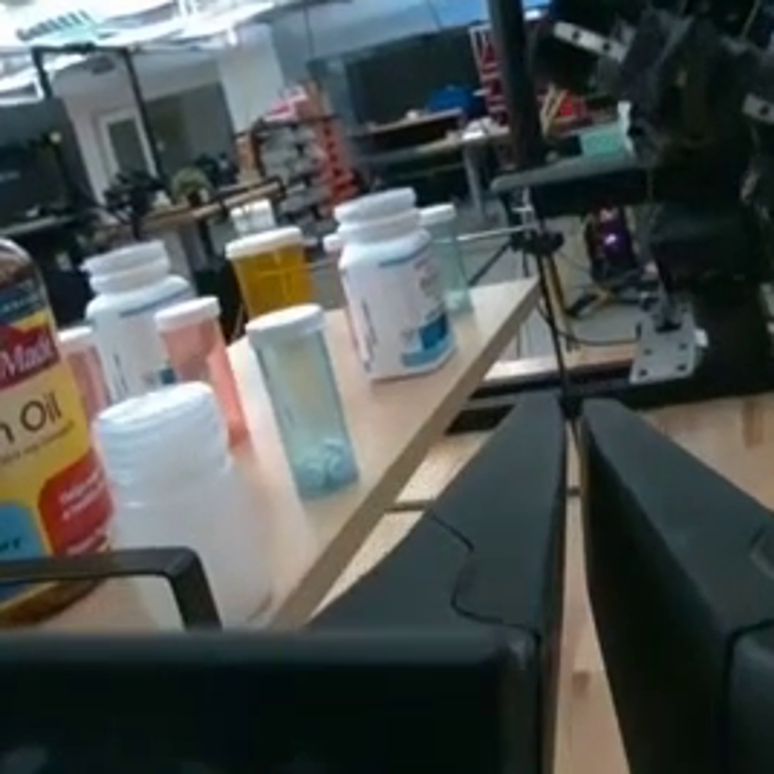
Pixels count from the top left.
If the white bottle at [385, 270] were picked up and set down at the translucent pink cylindrical bottle at [186, 322], which way would it have moved across the image: left or right?
Left.
Is the white bottle at [385, 270] broader than 2.9 centimeters?
Yes.
To move the white bottle at [385, 270] onto the spot where the white cap at [284, 238] is, which way and how far in camera left/right, up/down and forward/back? Use cm.
7.3 centimeters to the left, 1.9 centimeters up, 12.8 centimeters forward.
